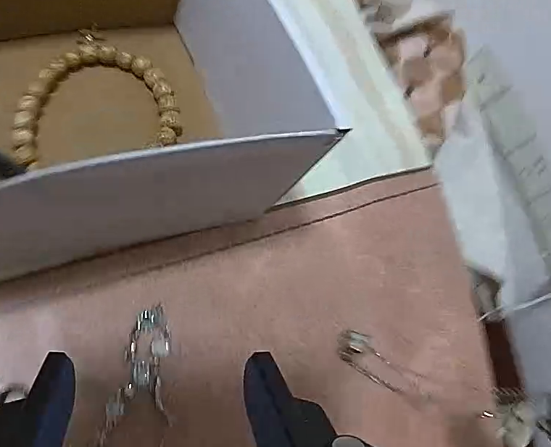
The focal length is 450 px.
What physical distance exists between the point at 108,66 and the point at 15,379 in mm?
144

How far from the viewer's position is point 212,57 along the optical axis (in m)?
0.191

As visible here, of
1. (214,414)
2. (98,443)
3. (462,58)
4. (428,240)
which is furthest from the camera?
(462,58)

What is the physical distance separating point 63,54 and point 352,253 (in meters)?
0.164

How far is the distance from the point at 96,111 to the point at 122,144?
0.020m

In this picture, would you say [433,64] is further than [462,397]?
Yes

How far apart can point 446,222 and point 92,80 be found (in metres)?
0.206

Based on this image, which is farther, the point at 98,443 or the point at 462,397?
the point at 462,397

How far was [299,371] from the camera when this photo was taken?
17.6cm

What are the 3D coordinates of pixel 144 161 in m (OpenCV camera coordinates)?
(-0.031, -0.015, 0.104)

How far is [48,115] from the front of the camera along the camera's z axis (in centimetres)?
16.7

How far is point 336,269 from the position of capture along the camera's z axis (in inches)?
7.93

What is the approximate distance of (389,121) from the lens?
0.257m

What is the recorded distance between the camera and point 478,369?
22.4 centimetres

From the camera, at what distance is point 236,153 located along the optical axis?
12.0 cm

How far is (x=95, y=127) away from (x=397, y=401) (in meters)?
0.183

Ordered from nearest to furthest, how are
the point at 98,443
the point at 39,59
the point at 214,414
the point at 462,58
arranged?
1. the point at 98,443
2. the point at 214,414
3. the point at 39,59
4. the point at 462,58

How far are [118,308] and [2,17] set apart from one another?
141 mm

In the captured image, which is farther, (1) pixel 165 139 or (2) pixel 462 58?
(2) pixel 462 58

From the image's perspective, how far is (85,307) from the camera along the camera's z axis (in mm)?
148

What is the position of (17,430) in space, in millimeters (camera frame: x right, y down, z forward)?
(-51, 44, 73)

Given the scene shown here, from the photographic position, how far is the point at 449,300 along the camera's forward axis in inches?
9.02

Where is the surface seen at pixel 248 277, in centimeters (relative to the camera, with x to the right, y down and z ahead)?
(-1.1, 2.2, 18.1)
